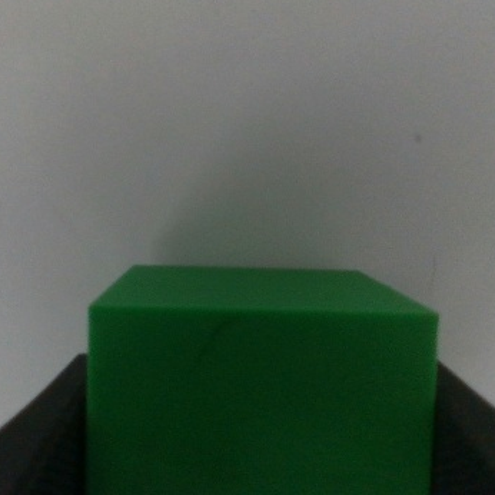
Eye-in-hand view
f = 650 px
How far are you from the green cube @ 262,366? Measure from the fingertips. roughly 0.9 inches
